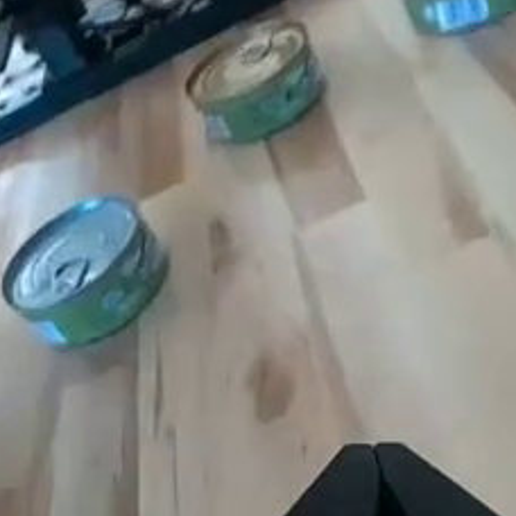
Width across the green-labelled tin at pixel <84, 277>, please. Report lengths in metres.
0.076

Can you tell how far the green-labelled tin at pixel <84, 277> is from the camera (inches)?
14.7

